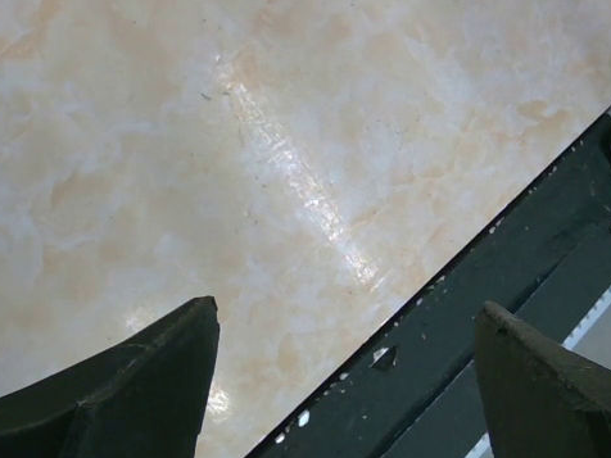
distance from camera to the spot at pixel <161, 168>:
29.9 cm
closer to viewer the spot at pixel <591, 441> vs the spot at pixel <247, 412>:
the spot at pixel <591, 441>
the spot at pixel <591, 441> / the spot at pixel <37, 21> distance:
29.1 cm
the spot at pixel <484, 443>/the spot at pixel <225, 214> farther from lens:
the spot at pixel <484, 443>
camera depth of the spot at pixel <99, 31>:
28.5 cm
d(the spot at pixel <484, 443>, the spot at pixel <99, 31>):
35.9 cm
